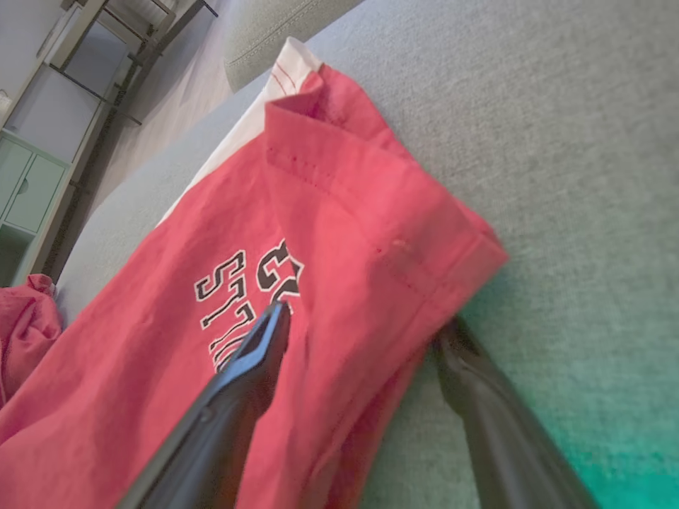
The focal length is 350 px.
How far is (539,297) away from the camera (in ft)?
0.253

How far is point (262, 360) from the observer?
0.082 meters

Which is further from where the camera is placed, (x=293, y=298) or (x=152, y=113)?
(x=152, y=113)

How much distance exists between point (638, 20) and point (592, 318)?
82 mm

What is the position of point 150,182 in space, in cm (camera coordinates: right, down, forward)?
(-16.3, -6.1, 31.1)

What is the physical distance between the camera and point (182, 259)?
0.151m

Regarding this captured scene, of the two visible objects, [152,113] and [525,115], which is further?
[152,113]

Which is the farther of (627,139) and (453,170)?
(453,170)

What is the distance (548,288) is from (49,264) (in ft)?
8.022

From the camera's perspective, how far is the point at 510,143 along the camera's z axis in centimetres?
9.8

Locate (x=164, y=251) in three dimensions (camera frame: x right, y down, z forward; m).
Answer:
(-0.081, -0.001, 0.165)

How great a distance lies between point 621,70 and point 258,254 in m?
0.125

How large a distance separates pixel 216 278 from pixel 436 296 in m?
0.097

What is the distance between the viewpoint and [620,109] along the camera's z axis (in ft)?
0.271

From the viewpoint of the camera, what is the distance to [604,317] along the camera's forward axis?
2.67 inches

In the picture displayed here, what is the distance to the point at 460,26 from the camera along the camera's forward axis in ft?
0.441

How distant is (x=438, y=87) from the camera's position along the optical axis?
126 millimetres

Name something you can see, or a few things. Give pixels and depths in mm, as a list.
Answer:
- garment [135,368]: 139 mm
